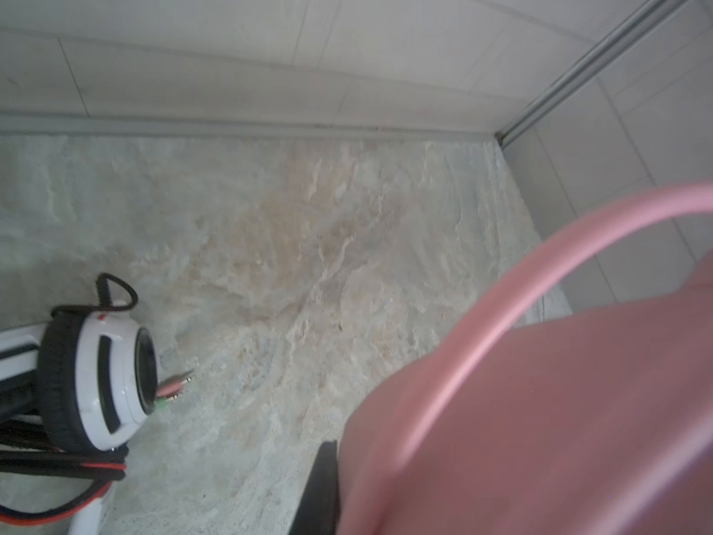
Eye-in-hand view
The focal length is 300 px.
the spot at pixel x=153, y=224 range from camera: 32.2 centimetres
range the spot at pixel x=153, y=224 to the spot at pixel x=518, y=180: 76.7 centimetres
distance from camera to the spot at pixel x=518, y=180: 75.9 centimetres
the spot at pixel x=315, y=284 camera depth: 38.9 centimetres
